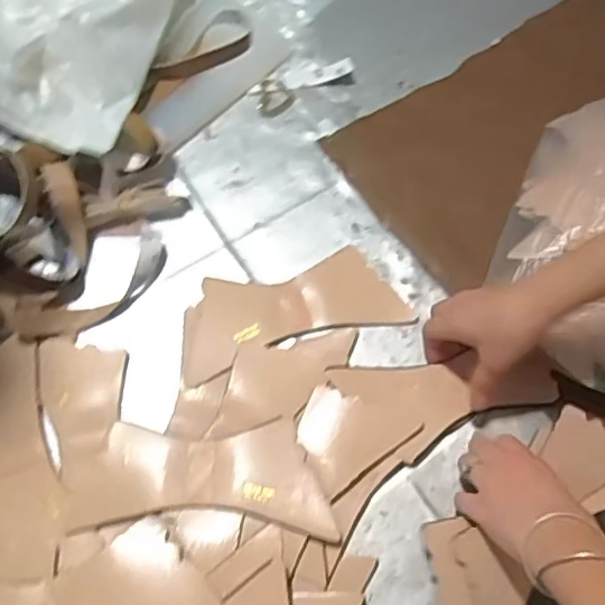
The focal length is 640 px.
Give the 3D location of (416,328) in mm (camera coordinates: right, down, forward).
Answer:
(113, 26, 630)

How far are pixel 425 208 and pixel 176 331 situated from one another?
0.307 metres

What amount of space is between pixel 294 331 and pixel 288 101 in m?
0.281

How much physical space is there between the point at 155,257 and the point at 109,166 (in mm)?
107

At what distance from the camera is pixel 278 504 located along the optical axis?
1.785 ft

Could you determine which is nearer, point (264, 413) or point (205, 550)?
point (205, 550)

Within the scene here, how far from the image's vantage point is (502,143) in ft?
2.454

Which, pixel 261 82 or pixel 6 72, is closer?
pixel 6 72

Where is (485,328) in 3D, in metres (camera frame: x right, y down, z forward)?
(0.147, 0.021, 0.510)

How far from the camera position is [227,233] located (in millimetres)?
655

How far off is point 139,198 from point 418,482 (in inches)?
15.27

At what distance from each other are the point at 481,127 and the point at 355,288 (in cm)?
26.8

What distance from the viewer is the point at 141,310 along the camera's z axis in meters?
0.669

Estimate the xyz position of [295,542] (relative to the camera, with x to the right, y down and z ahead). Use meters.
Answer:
(-0.006, 0.201, 0.532)

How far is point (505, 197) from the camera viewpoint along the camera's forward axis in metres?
0.728

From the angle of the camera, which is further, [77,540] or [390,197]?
[390,197]

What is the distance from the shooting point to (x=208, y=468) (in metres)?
0.549

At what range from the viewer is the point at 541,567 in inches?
17.07

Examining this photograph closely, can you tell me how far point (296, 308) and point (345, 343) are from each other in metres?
0.060

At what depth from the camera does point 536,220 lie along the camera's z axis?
0.618m

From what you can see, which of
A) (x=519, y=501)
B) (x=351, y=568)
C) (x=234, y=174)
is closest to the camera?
(x=519, y=501)

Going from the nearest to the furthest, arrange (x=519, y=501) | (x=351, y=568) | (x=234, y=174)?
(x=519, y=501), (x=351, y=568), (x=234, y=174)

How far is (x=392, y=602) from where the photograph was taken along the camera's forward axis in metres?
0.547
